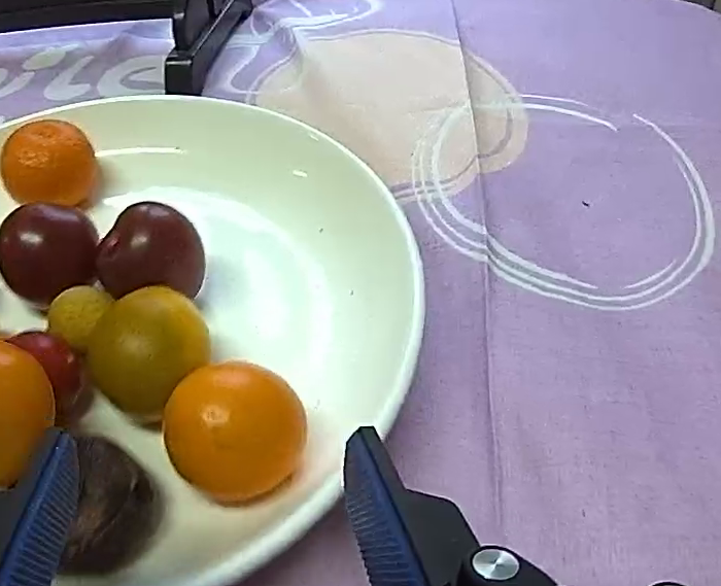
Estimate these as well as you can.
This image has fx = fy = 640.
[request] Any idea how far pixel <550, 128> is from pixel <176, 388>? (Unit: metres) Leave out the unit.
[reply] 0.238
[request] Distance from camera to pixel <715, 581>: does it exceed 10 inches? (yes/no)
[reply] No
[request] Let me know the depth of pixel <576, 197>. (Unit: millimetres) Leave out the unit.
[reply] 277
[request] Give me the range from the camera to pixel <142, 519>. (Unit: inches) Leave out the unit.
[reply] 6.1
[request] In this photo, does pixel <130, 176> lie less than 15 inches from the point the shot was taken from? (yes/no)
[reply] Yes
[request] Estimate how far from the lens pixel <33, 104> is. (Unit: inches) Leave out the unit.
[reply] 13.3
